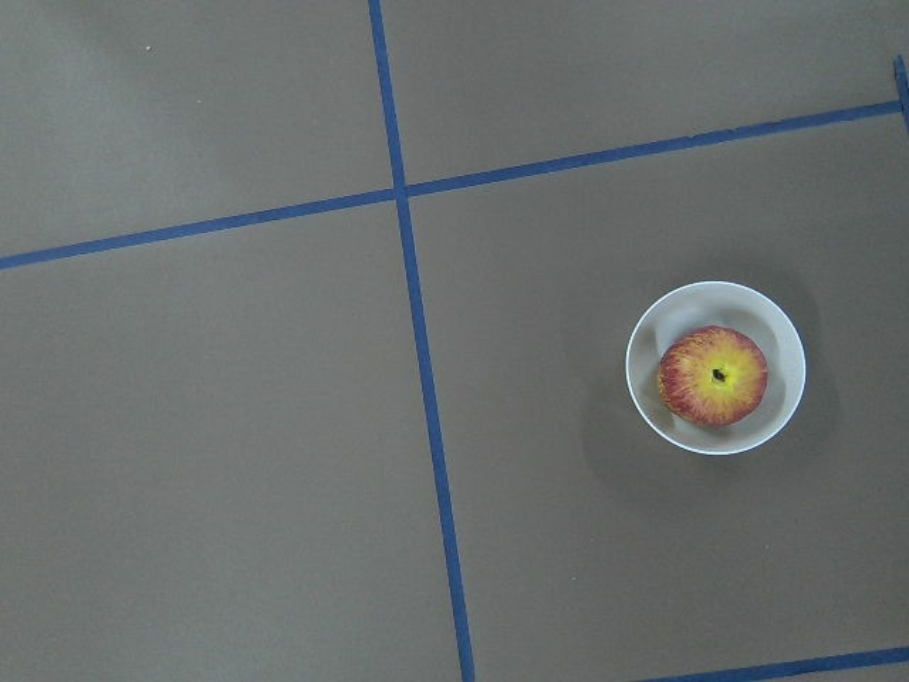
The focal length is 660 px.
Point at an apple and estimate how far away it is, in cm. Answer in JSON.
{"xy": [712, 377], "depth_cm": 44.2}
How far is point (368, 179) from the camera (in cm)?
54.7
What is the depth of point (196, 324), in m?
0.55
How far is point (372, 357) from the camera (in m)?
0.53
